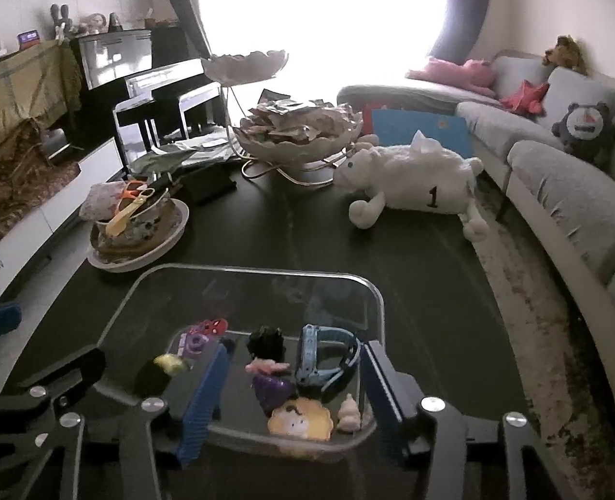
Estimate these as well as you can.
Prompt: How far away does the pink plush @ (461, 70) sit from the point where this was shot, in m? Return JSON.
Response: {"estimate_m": 1.739}

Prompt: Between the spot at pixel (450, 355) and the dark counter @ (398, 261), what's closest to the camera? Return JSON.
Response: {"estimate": "spot at pixel (450, 355)"}

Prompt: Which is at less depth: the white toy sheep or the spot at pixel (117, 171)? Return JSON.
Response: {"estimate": "white toy sheep"}

